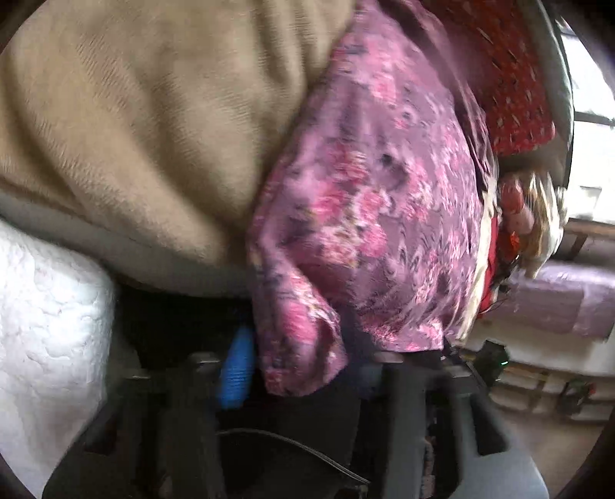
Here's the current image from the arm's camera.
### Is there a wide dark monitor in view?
no

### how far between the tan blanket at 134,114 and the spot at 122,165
approx. 22mm

